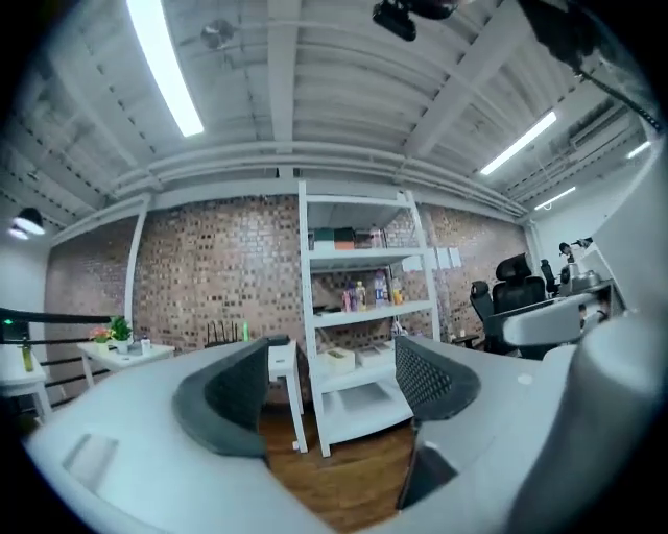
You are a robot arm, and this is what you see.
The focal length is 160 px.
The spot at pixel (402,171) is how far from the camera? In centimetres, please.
171
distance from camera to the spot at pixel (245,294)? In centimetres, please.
141
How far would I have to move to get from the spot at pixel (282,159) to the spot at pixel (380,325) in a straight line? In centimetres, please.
205
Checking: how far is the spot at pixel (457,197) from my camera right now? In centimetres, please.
236
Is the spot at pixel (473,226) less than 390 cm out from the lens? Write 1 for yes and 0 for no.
1
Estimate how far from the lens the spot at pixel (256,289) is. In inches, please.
57
